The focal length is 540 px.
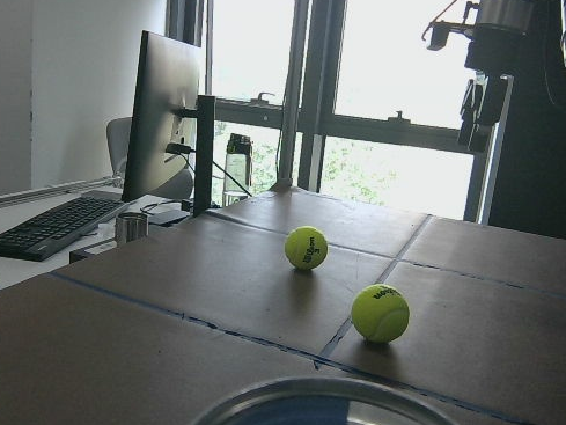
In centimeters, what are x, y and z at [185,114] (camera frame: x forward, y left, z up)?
(125.0, 22.7, 23.0)

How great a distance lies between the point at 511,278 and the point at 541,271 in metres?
0.10

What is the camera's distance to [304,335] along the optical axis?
0.64 metres

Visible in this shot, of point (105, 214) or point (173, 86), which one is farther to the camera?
point (105, 214)

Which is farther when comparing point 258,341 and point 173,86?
point 173,86

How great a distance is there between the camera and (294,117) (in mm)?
1408

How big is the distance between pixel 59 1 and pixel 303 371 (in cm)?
220.5

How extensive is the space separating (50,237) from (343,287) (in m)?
0.67

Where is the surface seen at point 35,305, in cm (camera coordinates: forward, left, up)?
(64.1, 29.4, -11.0)

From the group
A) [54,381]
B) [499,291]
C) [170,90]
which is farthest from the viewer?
[170,90]

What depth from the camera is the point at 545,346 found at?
26.62 inches

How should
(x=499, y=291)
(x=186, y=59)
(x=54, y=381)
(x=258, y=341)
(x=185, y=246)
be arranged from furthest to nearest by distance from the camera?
(x=186, y=59)
(x=185, y=246)
(x=499, y=291)
(x=258, y=341)
(x=54, y=381)

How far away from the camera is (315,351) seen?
608mm

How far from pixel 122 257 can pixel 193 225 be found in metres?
0.23

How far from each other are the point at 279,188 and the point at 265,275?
621 millimetres

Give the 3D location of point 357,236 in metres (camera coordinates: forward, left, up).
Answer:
(1.068, -0.146, -0.048)

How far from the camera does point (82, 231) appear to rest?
119.7 centimetres

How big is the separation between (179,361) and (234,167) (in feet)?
2.98

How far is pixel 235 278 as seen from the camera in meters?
0.79

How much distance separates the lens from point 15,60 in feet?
7.15

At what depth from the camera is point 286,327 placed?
658 mm

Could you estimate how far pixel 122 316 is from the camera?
2.096 feet
